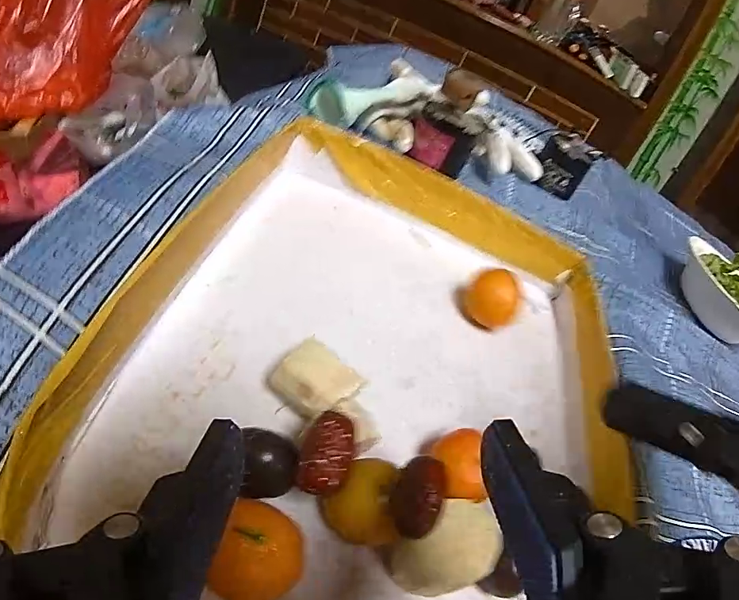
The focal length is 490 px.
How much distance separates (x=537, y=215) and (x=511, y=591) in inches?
14.09

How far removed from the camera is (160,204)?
246 millimetres

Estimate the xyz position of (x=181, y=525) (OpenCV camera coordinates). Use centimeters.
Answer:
(-3.2, 3.9, 7.4)

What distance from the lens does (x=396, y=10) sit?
109.0cm

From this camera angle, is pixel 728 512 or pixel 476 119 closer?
pixel 728 512

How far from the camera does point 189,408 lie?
18.5cm

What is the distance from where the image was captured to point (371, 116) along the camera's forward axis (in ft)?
1.32

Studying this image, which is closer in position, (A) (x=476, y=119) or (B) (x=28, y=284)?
(B) (x=28, y=284)

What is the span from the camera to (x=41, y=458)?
4.83 inches

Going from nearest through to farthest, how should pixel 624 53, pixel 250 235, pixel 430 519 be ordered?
pixel 430 519, pixel 250 235, pixel 624 53

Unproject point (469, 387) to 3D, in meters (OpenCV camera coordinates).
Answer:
(0.053, 0.047, 0.254)

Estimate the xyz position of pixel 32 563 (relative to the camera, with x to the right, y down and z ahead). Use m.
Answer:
(-0.060, 0.047, 0.062)

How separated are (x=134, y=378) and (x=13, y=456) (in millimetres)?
79

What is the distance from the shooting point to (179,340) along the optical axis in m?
0.20

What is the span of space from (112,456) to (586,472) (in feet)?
0.73

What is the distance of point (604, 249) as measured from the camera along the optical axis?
45.2cm

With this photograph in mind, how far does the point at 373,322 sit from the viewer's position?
26.1cm

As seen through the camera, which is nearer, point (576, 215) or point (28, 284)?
point (28, 284)

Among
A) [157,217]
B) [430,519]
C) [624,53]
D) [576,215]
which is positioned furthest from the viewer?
[624,53]

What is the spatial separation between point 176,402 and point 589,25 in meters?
1.45

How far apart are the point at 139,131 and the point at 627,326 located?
0.73 m

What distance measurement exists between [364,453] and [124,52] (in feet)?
2.97

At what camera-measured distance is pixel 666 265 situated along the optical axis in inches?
19.69
